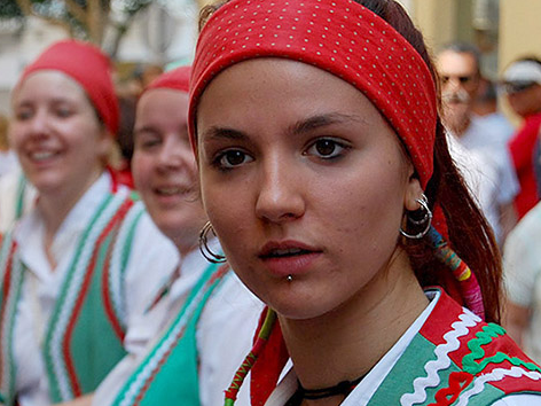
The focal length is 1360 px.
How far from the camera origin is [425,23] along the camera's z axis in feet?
38.3

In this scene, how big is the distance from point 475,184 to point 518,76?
5.07 m

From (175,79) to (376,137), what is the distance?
1469 mm

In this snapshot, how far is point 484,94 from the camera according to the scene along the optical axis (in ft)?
24.7

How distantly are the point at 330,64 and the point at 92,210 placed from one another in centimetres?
208

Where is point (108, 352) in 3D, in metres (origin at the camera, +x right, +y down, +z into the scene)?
(-0.40, 0.37, 3.34)

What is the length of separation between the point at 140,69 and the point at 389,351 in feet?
37.5

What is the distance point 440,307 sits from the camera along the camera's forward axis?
1.72 metres

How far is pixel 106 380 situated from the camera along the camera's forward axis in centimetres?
295

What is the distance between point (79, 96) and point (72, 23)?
2734cm

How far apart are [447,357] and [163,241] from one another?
71.2 inches

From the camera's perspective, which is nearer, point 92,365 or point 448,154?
point 448,154

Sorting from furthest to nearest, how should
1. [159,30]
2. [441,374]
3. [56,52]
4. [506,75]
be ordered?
[159,30] → [506,75] → [56,52] → [441,374]

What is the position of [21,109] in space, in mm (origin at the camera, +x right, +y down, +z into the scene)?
(-719, -271, 3900)

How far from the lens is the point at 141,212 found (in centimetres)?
355

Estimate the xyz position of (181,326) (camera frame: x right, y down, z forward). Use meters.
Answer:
(-0.18, 0.25, 2.70)

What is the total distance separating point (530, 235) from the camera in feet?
16.4

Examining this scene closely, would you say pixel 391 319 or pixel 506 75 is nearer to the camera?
pixel 391 319

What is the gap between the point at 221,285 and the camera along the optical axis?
2673 millimetres

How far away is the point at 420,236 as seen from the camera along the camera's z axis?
69.5 inches

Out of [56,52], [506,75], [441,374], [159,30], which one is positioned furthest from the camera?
[159,30]

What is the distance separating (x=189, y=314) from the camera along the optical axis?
8.86 feet
